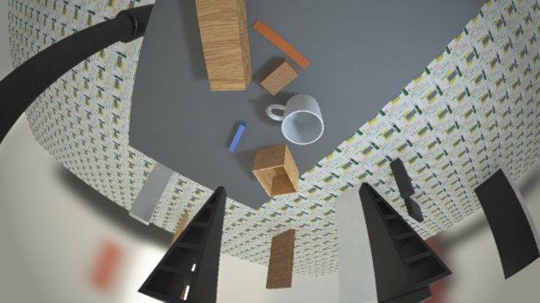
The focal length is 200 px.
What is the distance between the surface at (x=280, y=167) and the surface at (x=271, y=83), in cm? 29 centimetres
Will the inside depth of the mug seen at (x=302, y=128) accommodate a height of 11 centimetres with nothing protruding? no
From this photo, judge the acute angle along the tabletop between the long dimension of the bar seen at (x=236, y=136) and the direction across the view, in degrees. 64°
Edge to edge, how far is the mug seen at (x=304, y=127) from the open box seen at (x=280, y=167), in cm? 8 centimetres
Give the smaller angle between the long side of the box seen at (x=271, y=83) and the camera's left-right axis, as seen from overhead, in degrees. 45°
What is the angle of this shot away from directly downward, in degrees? 44°
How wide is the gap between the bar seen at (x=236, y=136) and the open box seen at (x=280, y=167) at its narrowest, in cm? 6 centimetres
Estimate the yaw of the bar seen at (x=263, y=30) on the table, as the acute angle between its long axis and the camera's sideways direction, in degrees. 39°
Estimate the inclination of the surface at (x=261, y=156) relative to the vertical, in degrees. 0°
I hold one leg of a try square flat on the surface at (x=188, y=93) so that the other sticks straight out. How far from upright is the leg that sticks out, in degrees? 0°
